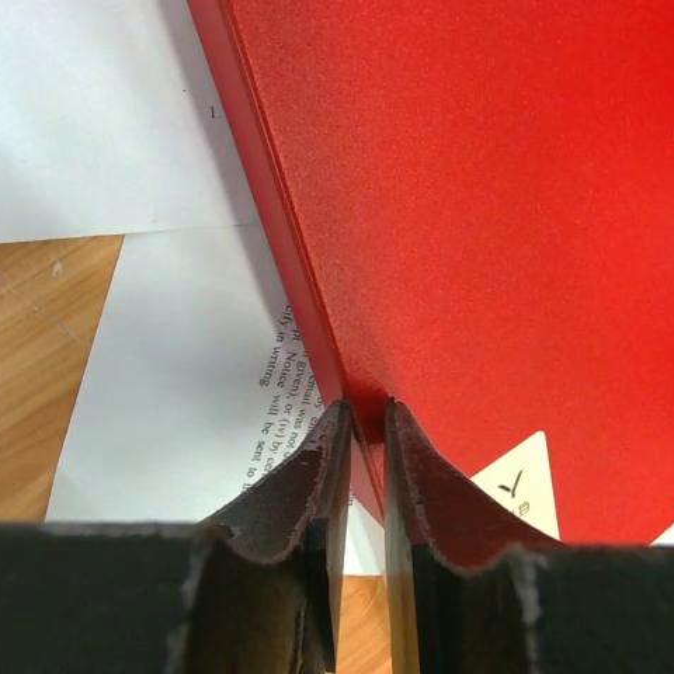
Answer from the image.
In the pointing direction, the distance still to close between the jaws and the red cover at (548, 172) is 2 in.
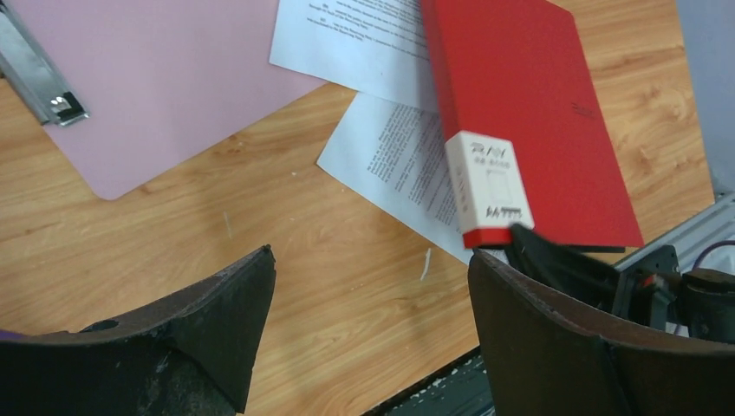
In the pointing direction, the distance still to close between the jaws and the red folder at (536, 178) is 6 in.
